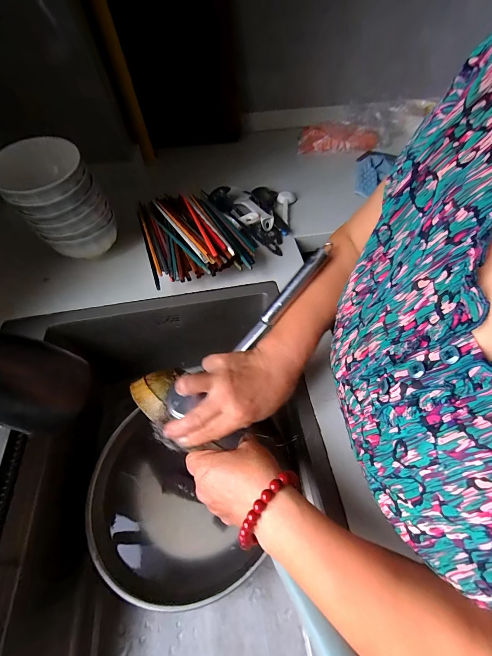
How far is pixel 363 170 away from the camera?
0.67m

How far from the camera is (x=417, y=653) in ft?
0.56

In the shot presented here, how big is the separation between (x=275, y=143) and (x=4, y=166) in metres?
0.75

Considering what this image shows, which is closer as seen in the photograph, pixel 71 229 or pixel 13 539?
pixel 13 539

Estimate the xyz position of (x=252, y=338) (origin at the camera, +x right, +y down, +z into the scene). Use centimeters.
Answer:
(1.0, 1.1, 34.2)

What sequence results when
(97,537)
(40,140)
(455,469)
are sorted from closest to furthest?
(455,469) → (97,537) → (40,140)

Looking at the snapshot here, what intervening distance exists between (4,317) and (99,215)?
0.22 meters

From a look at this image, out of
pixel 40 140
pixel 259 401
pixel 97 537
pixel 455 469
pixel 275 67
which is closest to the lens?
pixel 455 469

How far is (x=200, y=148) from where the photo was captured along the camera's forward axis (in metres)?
0.91

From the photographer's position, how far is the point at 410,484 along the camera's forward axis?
192mm

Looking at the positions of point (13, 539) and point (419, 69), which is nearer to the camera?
point (13, 539)

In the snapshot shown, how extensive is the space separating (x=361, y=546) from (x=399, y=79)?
1397 mm

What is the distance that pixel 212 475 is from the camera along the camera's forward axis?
0.905 ft

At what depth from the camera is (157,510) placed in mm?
500

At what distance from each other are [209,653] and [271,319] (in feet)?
1.54

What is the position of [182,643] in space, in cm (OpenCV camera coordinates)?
(-8.5, 43.7, 41.8)

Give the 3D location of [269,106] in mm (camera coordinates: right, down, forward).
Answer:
(122, -1062, 1377)

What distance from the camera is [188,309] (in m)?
0.52

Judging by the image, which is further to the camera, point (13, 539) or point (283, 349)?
point (13, 539)

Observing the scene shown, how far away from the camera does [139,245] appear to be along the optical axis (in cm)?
61.5

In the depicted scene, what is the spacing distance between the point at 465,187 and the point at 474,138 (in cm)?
3.8

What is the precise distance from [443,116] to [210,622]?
65.0 centimetres

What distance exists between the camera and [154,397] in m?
0.36
